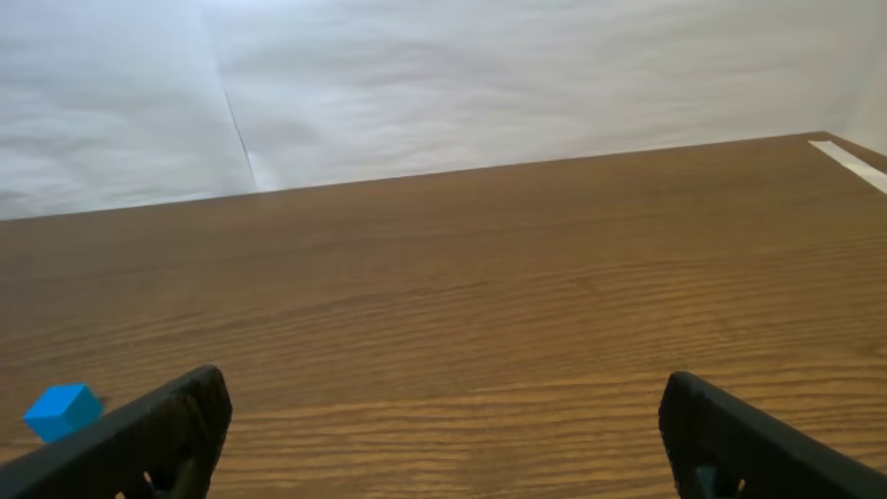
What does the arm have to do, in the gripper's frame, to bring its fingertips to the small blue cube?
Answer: The move is 25.3 centimeters to the left, 15.8 centimeters down and 13.7 centimeters forward.
